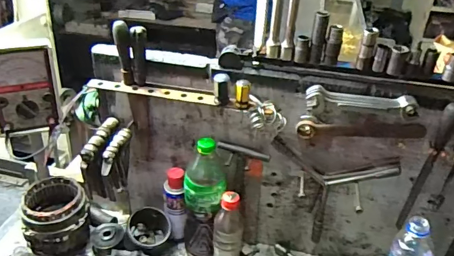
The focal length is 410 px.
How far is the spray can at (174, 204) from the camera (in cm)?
82.3
